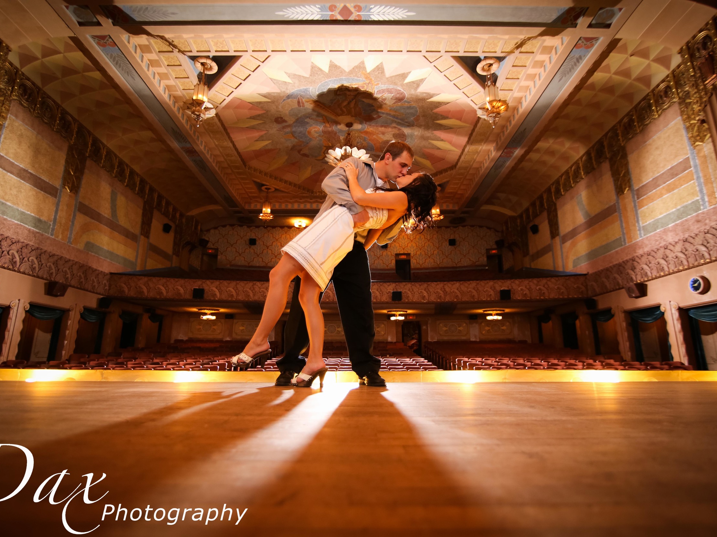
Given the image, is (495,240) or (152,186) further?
(495,240)

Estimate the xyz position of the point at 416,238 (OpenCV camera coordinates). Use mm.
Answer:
(2489, -1279, 16271)

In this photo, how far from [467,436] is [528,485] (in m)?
0.22

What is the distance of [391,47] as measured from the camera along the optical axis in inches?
298

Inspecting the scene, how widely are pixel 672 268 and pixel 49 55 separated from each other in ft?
42.8

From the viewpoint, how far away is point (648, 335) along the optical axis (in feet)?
30.8

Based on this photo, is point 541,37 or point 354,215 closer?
point 354,215

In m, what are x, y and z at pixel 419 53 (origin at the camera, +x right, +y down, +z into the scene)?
(1.25, -4.42, 7.75)

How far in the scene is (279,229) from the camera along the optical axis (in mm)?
16569

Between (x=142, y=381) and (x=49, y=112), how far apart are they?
9.56 m

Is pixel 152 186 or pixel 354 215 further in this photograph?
pixel 152 186

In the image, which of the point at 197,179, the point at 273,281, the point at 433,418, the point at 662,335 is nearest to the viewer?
the point at 433,418

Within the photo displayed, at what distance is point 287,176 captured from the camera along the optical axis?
13.1m

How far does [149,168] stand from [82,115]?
97.5 inches

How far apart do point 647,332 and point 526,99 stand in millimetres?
6472

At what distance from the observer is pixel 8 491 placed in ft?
1.03

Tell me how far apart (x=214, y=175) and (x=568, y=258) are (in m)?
11.3

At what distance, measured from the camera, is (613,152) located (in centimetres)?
930

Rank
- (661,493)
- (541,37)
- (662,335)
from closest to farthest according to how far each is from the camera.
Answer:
1. (661,493)
2. (541,37)
3. (662,335)

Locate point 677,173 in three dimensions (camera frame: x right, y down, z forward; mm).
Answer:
(6322, -1886, 7428)

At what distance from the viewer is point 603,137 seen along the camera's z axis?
9644 mm

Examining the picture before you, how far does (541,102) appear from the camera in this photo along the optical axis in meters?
8.56

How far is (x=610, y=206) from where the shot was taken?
9.42 metres
